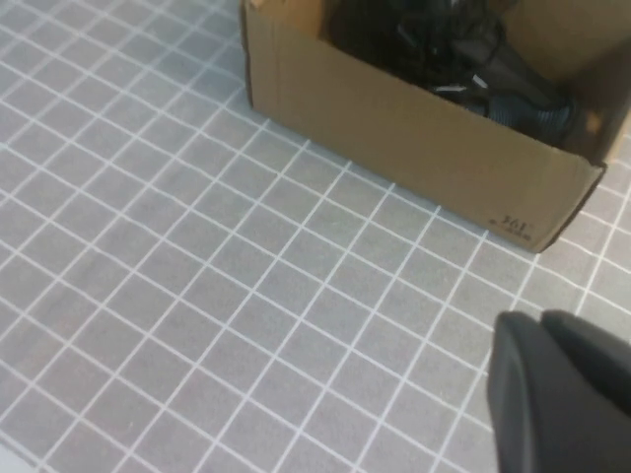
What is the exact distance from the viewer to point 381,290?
51.2 centimetres

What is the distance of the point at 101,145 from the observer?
1.911 ft

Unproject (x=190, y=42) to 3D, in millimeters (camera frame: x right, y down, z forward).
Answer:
(-128, -222, 660)

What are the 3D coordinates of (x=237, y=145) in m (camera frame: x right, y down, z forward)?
(-0.069, -0.097, 0.589)

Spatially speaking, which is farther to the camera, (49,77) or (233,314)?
(49,77)

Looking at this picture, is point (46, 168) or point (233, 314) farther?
point (46, 168)

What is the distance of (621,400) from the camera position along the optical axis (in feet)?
0.286

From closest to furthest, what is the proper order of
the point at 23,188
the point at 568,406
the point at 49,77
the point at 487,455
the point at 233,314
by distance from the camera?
1. the point at 568,406
2. the point at 487,455
3. the point at 233,314
4. the point at 23,188
5. the point at 49,77

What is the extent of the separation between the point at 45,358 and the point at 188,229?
157mm

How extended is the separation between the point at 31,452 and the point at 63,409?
0.118 ft

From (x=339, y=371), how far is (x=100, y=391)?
0.609ft

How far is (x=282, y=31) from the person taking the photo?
50.0 cm

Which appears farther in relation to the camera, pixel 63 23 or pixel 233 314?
pixel 63 23

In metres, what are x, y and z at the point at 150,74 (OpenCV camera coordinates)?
(-0.166, -0.179, 0.633)

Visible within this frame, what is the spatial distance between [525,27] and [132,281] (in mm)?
457

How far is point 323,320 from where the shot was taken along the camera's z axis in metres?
0.496

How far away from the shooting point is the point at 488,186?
0.504 metres

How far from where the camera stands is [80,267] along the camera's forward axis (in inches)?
20.20

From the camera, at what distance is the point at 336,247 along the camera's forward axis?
533 millimetres

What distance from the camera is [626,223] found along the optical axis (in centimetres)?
55.8

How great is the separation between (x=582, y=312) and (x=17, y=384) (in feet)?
1.513

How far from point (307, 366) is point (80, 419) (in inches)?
6.88

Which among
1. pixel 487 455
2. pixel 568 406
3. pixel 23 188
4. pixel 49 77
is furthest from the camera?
pixel 49 77
